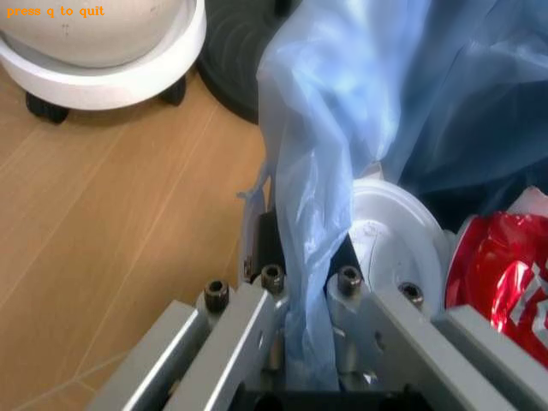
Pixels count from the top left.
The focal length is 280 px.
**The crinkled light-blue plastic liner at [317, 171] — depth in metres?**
0.081 m

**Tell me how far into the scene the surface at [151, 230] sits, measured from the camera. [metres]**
0.491 m

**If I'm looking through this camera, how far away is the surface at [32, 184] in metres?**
0.493 m

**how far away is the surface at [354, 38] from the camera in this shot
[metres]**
0.091 m

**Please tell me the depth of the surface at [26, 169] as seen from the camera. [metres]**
0.503 m

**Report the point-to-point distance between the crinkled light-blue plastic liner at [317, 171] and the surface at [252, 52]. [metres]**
0.604 m

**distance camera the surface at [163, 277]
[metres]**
0.463 m

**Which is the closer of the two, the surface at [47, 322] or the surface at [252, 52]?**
The surface at [47, 322]

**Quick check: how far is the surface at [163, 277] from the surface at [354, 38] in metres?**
0.445 m

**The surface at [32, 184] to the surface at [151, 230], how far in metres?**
0.223 m

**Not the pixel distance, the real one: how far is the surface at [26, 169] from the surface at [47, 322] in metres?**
0.231 m

